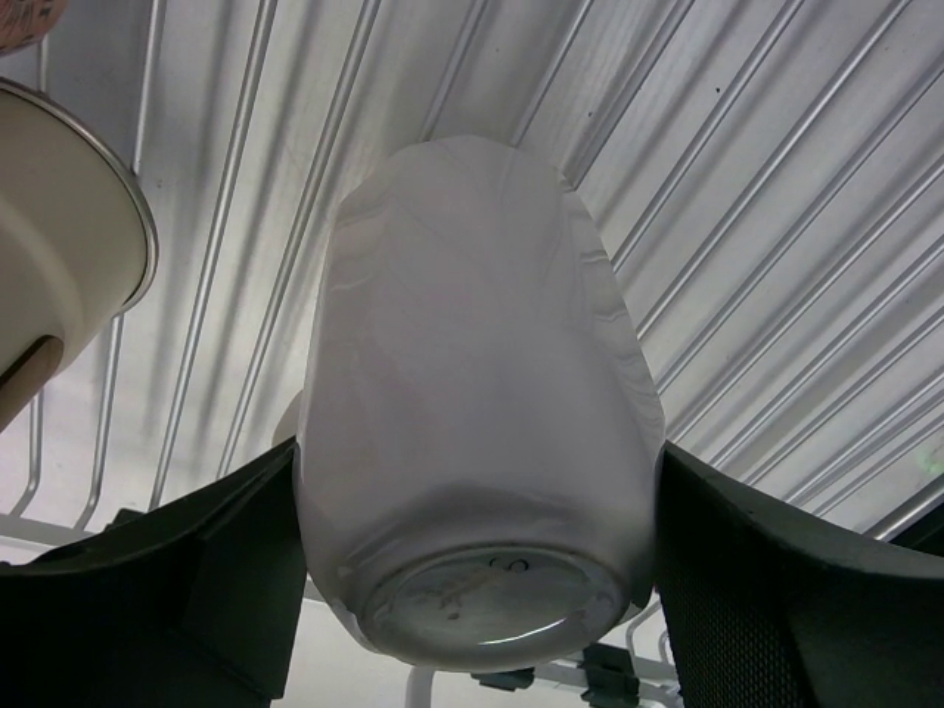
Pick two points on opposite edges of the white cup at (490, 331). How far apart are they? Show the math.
Actual size ≈ 12.9 cm
Opposite edges: (458, 669), (508, 147)
Size in the image = √((508 − 458)² + (669 − 147)²) = 524 px
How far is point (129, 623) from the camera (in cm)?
7.0
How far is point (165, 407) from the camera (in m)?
0.28
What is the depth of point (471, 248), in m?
0.13
